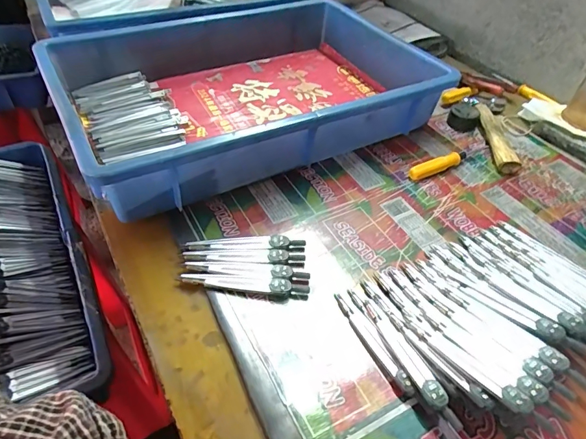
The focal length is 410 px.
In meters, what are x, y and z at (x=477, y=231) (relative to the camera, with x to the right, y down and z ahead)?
(0.186, 0.012, 0.413)

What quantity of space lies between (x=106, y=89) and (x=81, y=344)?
31.5 cm

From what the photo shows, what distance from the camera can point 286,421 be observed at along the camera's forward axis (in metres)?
0.27

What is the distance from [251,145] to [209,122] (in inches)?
6.19

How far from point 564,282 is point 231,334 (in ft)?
0.91

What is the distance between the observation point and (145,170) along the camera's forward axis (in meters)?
0.33

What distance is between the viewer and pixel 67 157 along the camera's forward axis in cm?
145.1

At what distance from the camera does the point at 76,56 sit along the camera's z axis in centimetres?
49.9

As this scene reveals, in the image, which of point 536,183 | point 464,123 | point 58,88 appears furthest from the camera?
point 464,123

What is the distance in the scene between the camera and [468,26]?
2.218 feet

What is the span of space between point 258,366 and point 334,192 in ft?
0.69

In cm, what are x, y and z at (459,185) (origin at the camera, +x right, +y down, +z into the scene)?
(18.9, -3.9, 46.5)

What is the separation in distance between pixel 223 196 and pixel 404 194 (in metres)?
0.20

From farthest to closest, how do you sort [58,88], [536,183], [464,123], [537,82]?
[537,82] → [464,123] → [536,183] → [58,88]

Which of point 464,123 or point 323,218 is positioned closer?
point 323,218

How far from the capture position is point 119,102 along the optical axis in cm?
51.4

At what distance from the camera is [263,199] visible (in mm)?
424

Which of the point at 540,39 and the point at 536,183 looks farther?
the point at 540,39

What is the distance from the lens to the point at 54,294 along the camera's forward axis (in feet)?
1.57

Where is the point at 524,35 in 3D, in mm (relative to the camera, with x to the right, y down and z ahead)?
(337, -269, 596)

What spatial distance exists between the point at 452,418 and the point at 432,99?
35.8cm

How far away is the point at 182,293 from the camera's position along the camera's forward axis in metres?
0.34

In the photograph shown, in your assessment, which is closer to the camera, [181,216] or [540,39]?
[181,216]
